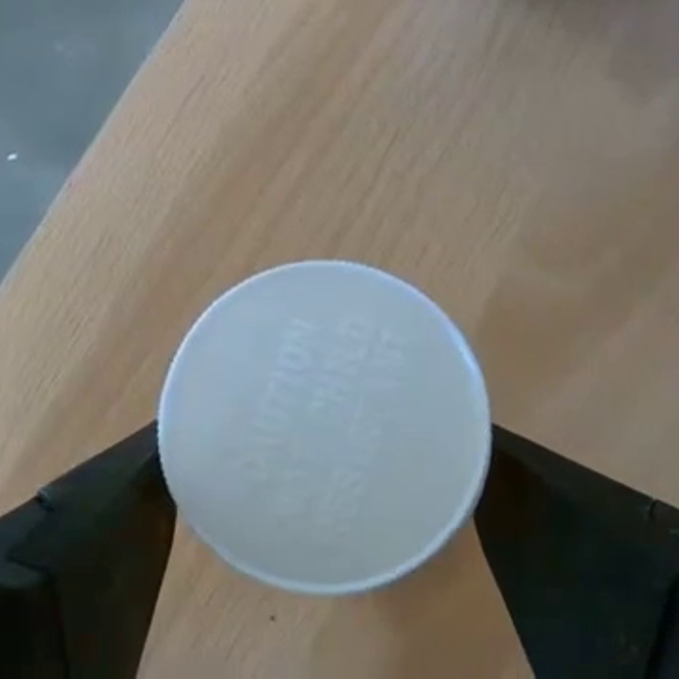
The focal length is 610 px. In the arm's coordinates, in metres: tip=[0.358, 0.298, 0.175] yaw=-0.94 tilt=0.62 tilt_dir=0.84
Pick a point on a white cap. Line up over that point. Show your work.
White cap: at (323, 406)
Where the gripper would land: (335, 451)
Gap right in the picture ~ 0.001 m
Gap up in the picture ~ 0.003 m
Picture right, in the arm's axes = (cos(yaw), sin(yaw)) = (cos(-0.94), sin(-0.94)) = (0.590, -0.808)
Picture up, in the arm's axes = (-sin(yaw), cos(yaw)) = (0.808, 0.590)
Move = gap right * picture right + gap up * picture up = 0.001 * (0.590, -0.808) + 0.003 * (0.808, 0.590) = (0.003, 0.001) m
Goal = tip + move = (0.358, 0.298) + (0.003, 0.001) = (0.361, 0.299) m
Distance to move = sqrt(0.003**2 + 0.001**2) = 0.003 m
Lined up before the move (within 0.02 m)? 0.003 < 0.02, so yes
